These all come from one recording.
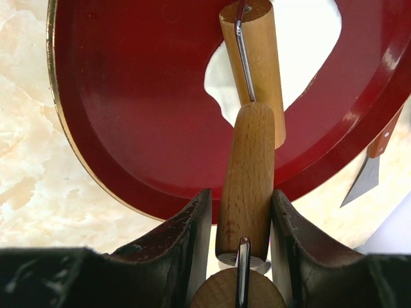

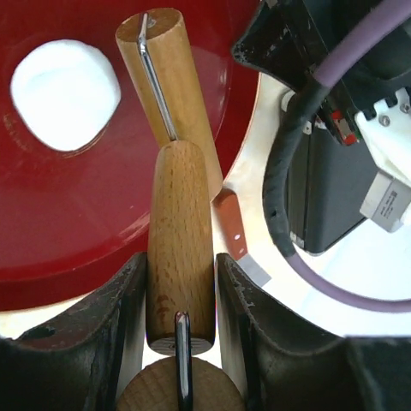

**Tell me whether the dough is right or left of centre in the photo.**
left

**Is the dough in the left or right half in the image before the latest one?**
right

